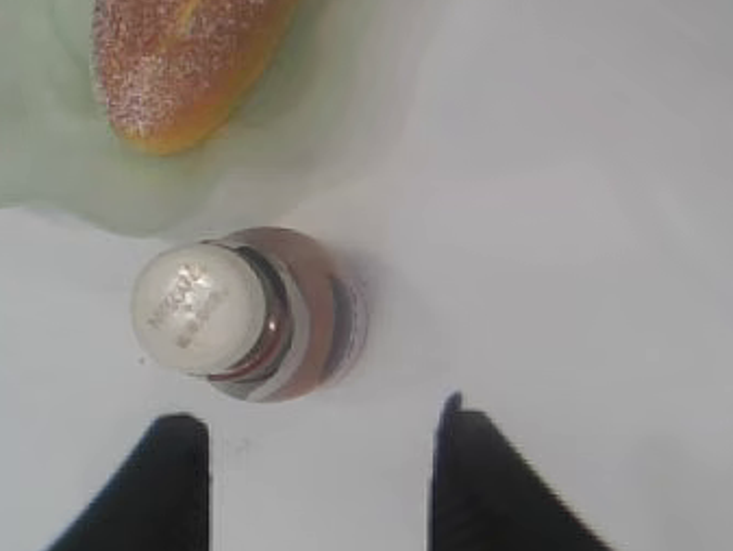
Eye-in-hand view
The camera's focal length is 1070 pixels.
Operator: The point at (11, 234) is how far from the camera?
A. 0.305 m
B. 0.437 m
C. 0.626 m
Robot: B. 0.437 m
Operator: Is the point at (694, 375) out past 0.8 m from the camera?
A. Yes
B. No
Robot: B. No
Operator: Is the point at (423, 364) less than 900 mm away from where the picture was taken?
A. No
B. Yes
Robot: B. Yes
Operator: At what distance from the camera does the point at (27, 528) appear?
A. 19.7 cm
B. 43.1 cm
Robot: B. 43.1 cm
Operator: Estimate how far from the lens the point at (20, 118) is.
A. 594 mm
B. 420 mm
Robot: B. 420 mm
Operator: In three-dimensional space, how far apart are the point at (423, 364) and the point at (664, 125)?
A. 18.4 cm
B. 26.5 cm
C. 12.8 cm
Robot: C. 12.8 cm
